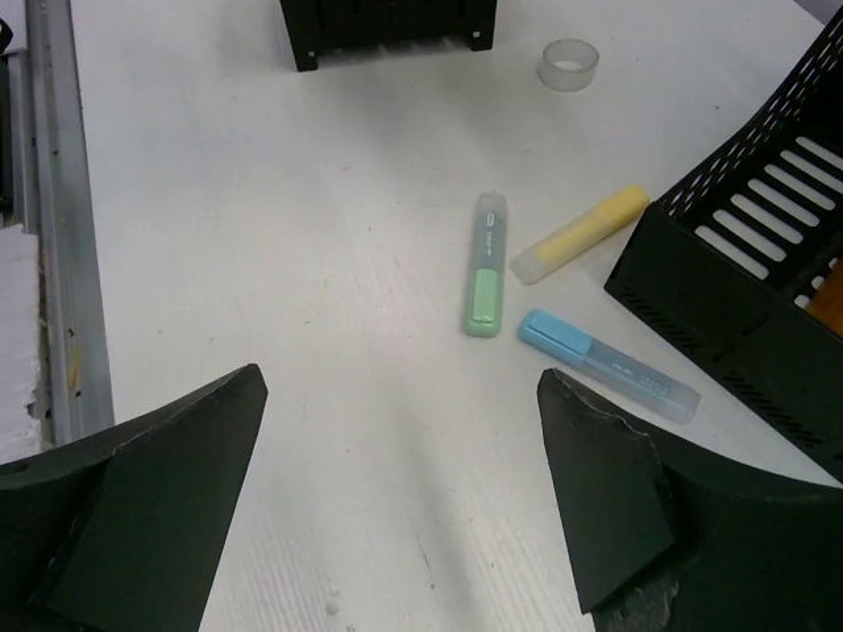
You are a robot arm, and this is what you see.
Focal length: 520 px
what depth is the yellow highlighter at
about 14.9 inches
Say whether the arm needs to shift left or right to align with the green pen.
right
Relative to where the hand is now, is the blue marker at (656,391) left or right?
right
